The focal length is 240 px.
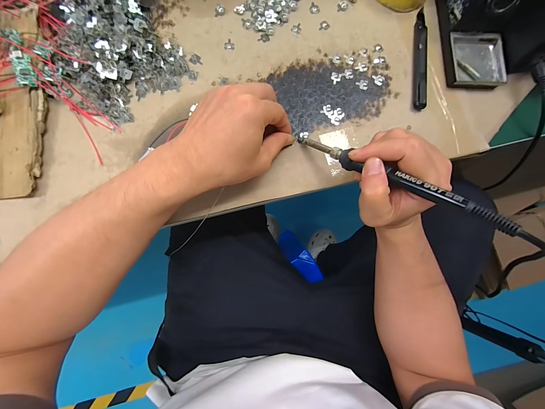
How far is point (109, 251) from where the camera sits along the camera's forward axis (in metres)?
0.21

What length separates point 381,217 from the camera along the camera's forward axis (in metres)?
0.22

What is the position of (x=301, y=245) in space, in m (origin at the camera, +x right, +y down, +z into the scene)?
(0.124, 0.173, 1.007)

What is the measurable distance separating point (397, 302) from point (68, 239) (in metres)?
0.35

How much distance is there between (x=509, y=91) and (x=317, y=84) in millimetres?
258

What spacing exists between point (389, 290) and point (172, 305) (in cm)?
34.6

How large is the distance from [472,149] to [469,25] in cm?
15.3

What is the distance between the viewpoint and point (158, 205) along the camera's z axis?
0.21m

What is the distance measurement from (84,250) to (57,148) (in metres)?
0.15

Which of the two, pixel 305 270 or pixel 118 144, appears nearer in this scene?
pixel 118 144

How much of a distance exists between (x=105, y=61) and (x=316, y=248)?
2.376ft

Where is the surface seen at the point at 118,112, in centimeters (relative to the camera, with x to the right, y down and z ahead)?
(-18.1, -10.8, 28.0)

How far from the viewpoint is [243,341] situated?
0.36m

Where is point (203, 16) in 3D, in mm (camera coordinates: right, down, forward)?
(-88, -241, 303)

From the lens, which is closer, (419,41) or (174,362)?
(419,41)

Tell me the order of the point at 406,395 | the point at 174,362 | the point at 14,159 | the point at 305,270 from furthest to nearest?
the point at 305,270
the point at 174,362
the point at 406,395
the point at 14,159

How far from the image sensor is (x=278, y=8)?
1.003 ft

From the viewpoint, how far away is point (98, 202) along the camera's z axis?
0.673 feet

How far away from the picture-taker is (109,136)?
27.8cm

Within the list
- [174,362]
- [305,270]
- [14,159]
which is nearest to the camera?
[14,159]

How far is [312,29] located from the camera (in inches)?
12.15

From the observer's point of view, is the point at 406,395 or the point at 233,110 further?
the point at 406,395

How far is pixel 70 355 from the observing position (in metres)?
0.88
